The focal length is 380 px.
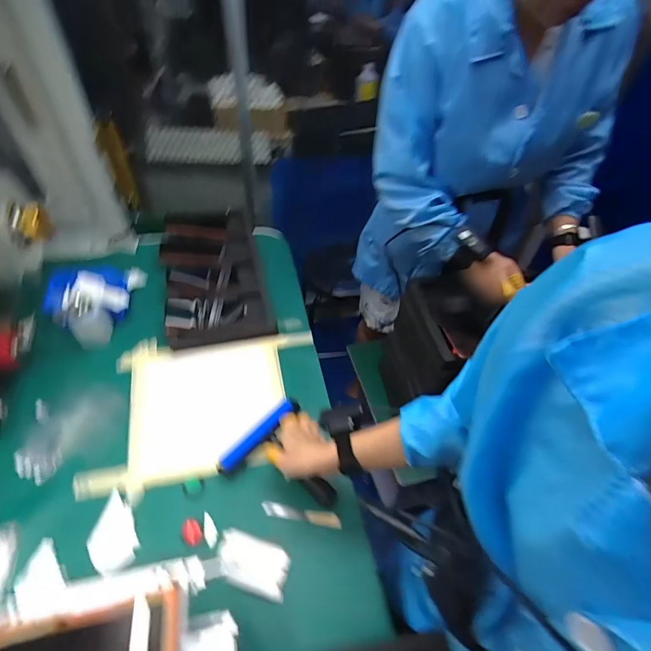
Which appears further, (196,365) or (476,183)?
(196,365)

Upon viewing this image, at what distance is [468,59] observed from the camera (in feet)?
1.739

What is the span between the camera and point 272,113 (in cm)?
125.4

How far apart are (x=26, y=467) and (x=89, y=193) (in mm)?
579

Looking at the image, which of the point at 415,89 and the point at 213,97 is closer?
the point at 415,89

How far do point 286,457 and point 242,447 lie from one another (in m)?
0.113

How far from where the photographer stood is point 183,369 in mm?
763

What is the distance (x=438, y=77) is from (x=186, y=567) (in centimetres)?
72.2

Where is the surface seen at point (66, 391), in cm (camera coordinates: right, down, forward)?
(-47.2, 12.0, 68.9)

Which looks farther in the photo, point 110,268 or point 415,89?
point 110,268

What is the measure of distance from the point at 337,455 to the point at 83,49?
1.501 metres

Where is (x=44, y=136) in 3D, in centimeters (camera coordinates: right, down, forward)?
(-54.8, -36.9, 73.9)

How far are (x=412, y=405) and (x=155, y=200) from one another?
3.638 ft

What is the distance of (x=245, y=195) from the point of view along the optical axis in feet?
4.500

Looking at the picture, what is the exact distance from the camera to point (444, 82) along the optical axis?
1.819 feet

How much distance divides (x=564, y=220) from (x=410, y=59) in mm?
422

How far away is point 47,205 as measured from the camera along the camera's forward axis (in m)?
0.856

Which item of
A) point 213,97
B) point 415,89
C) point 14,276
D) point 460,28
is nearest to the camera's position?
point 460,28

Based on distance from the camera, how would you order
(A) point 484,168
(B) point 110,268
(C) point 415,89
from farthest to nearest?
(B) point 110,268 > (A) point 484,168 > (C) point 415,89

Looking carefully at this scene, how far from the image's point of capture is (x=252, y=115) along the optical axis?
4.043ft

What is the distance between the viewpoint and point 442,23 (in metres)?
0.512

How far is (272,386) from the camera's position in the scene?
80.0 cm

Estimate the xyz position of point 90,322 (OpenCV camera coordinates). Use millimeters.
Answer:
(-443, -6, 717)
